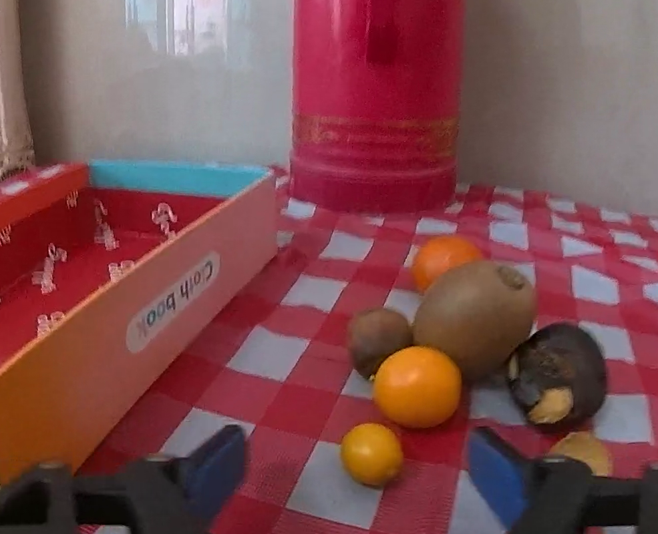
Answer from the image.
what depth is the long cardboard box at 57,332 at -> 14.5 cm
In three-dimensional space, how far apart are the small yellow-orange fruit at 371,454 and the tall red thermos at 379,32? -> 28.0 cm
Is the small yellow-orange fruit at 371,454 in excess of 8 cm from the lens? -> Yes
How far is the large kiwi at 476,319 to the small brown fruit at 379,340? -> 4.2 cm
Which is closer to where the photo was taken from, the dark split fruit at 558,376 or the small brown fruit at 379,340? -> The dark split fruit
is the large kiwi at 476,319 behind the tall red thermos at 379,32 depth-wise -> No
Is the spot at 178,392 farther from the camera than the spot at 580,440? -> Yes
